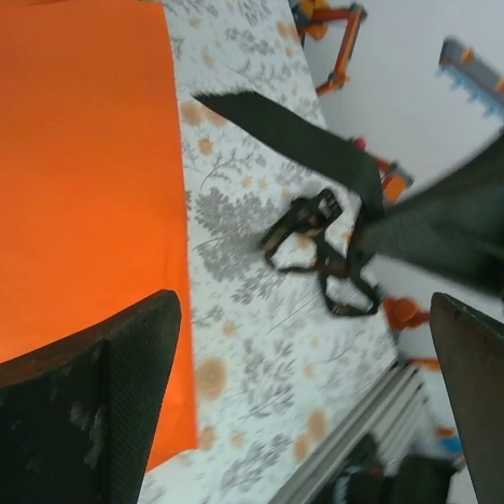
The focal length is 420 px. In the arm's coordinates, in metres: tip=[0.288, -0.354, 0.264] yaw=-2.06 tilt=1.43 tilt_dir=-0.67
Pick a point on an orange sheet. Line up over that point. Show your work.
Orange sheet: at (72, 213)
Spot straight below the gripper: (23, 373)
Offset right in the image: about -0.013 m (measured in the arm's xy plane; from this camera angle, the point appears right of the landing spot)
Offset up in the image: about 0.107 m
Image right, in the arm's axes = (cos(yaw), sin(yaw)) = (cos(-2.06), sin(-2.06)) = (-0.470, -0.883)
Image up, in the arm's axes = (-sin(yaw), cos(yaw)) = (0.883, -0.470)
Move = offset right * image right + offset up * image up = -0.013 * (-0.470, -0.883) + 0.107 * (0.883, -0.470) = (0.101, -0.039) m
New position = tip + move = (0.288, -0.354) + (0.101, -0.039) = (0.389, -0.393) m
Length of the move = sqrt(0.101^2 + (-0.039)^2) = 0.108 m
Lined up already (within 0.02 m)? 0.108 >= 0.02, so no
